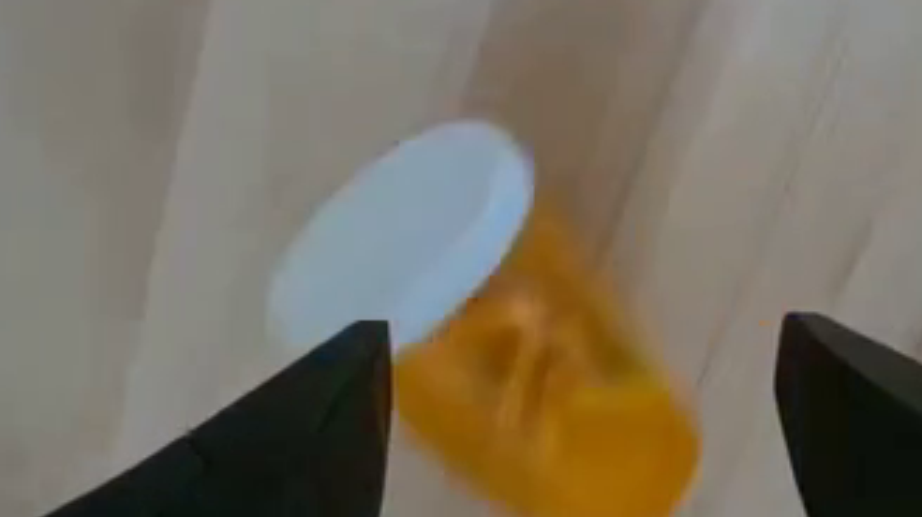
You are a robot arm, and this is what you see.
Q: How far does the orange bottle at pixel <529, 380> sit from the gripper fingertips?
A: approx. 0.031m
